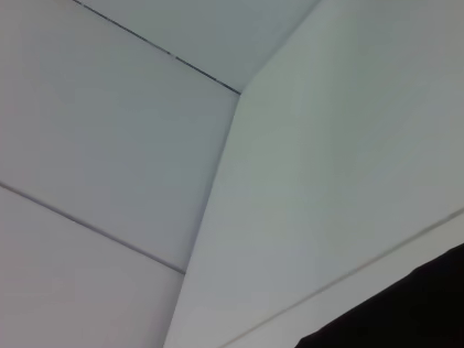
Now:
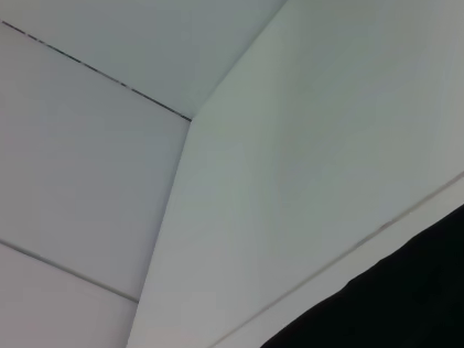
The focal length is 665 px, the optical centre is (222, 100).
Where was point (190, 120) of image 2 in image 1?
[239, 93]
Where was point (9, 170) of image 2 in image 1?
[61, 137]
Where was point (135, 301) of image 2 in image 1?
[181, 272]
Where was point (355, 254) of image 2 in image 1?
[419, 242]
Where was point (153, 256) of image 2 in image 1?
[200, 228]
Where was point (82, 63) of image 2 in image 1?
[133, 33]
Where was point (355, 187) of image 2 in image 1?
[420, 173]
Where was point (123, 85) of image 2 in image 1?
[174, 56]
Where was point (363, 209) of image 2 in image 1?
[428, 196]
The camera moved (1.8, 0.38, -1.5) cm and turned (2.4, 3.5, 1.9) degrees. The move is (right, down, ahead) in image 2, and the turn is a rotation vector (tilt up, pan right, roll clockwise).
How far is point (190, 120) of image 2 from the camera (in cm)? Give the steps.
Match in image 1: (239, 93)
Lens distortion: small
With the camera's turn undone = (239, 93) rotated by (-2.4, -3.5, -1.9) degrees = (199, 121)
Disparity in x = 199 - 190 = 9 px, too small to triangulate
Depth ≈ 132.7 cm
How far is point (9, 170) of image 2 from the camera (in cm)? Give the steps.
Match in image 1: (61, 137)
Lens distortion: small
With the camera's turn undone = (61, 137) rotated by (-2.4, -3.5, -1.9) degrees = (18, 172)
Disparity in x = 18 - 9 = 9 px, too small to triangulate
Depth ≈ 107.0 cm
